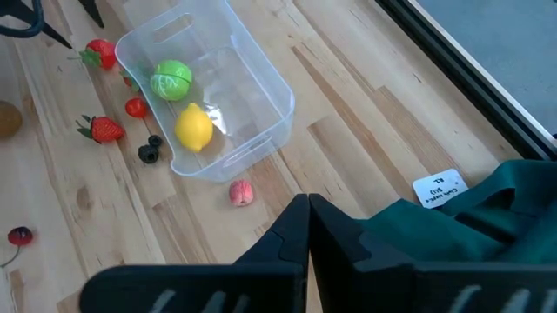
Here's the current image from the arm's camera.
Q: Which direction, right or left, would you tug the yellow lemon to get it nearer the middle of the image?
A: Right.
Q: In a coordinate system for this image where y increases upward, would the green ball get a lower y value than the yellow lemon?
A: No.
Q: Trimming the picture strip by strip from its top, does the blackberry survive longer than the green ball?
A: Yes.
